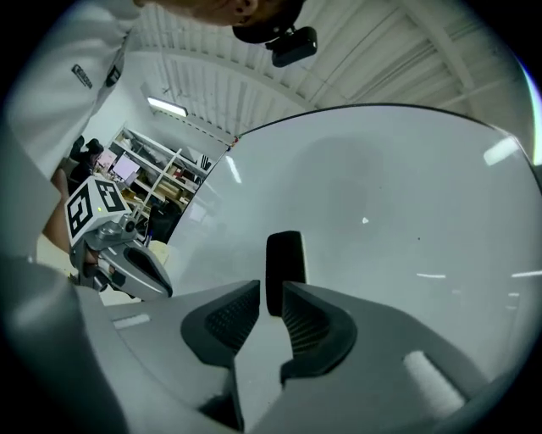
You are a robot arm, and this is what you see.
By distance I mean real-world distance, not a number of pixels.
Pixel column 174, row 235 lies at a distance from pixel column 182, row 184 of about 237 centimetres.
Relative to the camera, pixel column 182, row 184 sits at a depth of 228 centimetres.
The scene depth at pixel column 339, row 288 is 14 centimetres.
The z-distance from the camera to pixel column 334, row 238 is 18 centimetres.
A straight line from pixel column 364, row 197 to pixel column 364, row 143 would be 14 centimetres long.
